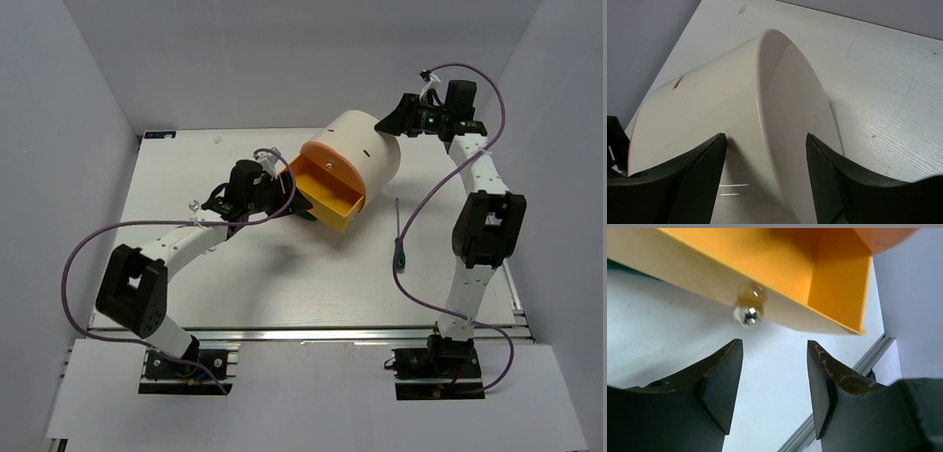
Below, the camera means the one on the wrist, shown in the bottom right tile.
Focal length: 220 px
- forward gap from the fingertips along the gripper's pointing direction to the orange drawer at (775, 250): 5.3 in
- the knob at (748, 314) left-right offset from the gripper axis: 0.7 in to the left
- the knob at (748, 314) forward offset from the fingertips along the gripper's pointing direction: 0.8 in
